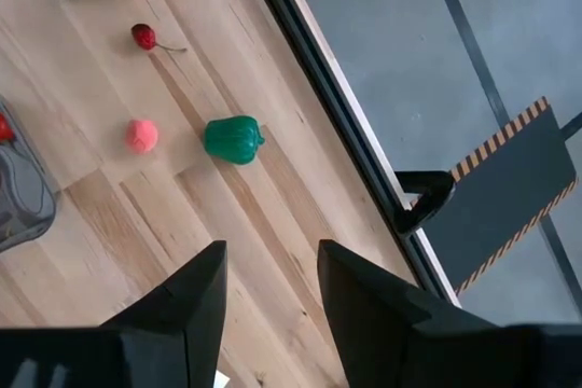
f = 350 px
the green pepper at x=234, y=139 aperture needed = 6 centimeters
